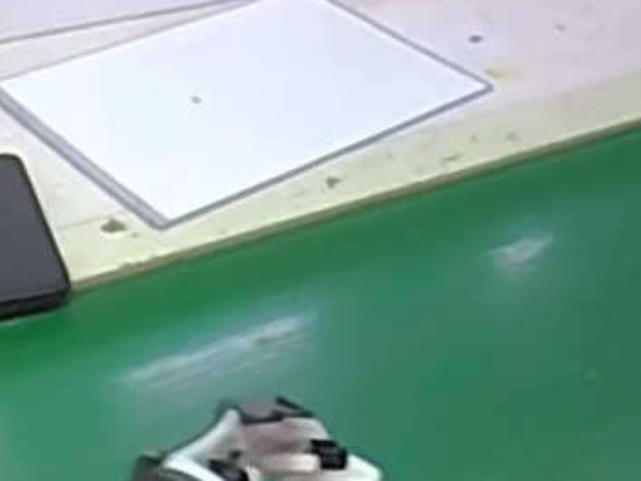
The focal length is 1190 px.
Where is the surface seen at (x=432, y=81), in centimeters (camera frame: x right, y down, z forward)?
(8.3, -11.8, 88.1)

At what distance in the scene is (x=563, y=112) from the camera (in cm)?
86.7

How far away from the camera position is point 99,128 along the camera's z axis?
80.9cm

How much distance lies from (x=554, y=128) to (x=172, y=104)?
272 mm

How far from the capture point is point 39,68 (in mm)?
864

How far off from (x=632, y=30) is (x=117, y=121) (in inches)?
16.85

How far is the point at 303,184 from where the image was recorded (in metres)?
0.764

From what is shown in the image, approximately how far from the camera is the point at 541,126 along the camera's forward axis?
84.9 cm

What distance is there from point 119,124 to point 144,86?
5.4cm

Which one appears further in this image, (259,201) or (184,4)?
(184,4)

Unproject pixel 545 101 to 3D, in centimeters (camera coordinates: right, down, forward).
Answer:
(16.4, -10.2, 87.4)

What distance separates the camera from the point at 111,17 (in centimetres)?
89.1

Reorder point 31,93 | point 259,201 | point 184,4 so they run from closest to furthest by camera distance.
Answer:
1. point 259,201
2. point 31,93
3. point 184,4

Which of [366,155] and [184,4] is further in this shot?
[184,4]

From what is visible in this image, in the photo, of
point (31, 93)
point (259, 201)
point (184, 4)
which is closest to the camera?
point (259, 201)

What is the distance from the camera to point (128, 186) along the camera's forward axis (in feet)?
2.473

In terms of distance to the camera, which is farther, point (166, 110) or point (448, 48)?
point (448, 48)

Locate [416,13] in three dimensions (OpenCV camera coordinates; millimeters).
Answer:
(78, -185, 974)

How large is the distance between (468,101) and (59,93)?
0.960 feet

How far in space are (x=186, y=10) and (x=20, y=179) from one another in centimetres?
25.9

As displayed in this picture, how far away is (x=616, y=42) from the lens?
3.112ft

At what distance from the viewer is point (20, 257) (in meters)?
0.668

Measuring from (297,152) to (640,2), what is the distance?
37.1cm
